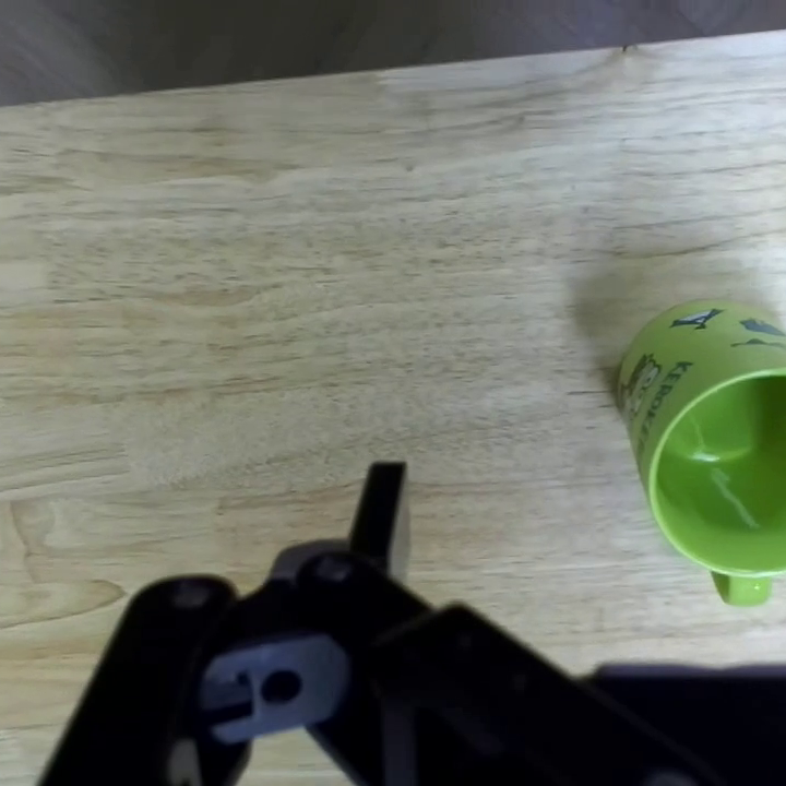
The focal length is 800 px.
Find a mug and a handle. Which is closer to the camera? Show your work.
Mug: pixel (702, 376), depth ≈ 28.5 cm
Handle: pixel (741, 591), depth ≈ 33.0 cm
Comparison: 28.5 < 33.0
Closer to the camera: mug
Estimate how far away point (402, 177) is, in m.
0.35
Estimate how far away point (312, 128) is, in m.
0.34
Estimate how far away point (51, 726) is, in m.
0.47
